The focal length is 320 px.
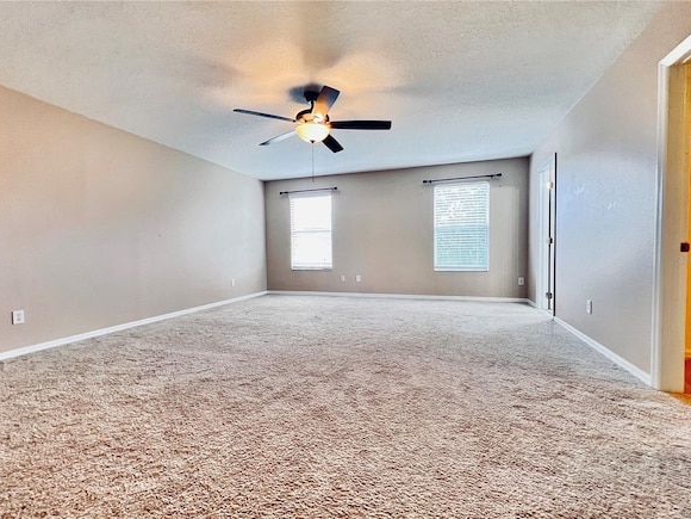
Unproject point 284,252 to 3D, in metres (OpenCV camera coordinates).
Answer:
(-1.34, -0.16, 6.97)

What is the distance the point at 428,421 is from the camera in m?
1.71

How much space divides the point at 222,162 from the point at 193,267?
6.07 ft

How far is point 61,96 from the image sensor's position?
3047 mm

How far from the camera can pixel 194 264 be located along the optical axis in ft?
16.7

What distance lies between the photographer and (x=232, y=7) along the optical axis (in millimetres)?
1954

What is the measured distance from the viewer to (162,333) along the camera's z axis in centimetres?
367

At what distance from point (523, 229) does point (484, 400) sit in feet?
14.3

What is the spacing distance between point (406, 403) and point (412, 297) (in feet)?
14.1

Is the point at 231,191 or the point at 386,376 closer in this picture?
the point at 386,376

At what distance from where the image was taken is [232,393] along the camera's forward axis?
2.07 metres

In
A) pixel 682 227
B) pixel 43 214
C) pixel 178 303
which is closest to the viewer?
pixel 682 227

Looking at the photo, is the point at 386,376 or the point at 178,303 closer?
the point at 386,376

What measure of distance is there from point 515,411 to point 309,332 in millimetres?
2288

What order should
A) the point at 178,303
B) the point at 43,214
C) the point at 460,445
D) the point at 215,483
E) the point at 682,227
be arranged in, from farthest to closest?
the point at 178,303, the point at 43,214, the point at 682,227, the point at 460,445, the point at 215,483

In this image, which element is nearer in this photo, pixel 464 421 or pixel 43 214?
pixel 464 421

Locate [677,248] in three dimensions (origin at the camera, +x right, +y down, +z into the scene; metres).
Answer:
(2.01, -0.07, 2.02)

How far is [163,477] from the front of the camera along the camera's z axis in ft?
4.21

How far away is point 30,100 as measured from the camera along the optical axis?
10.00 feet

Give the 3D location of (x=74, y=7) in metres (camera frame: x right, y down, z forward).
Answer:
(-1.65, -1.53, 1.93)

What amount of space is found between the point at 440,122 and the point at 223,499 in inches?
158

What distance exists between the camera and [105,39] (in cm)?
223

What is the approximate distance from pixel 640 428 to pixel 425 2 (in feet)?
8.51
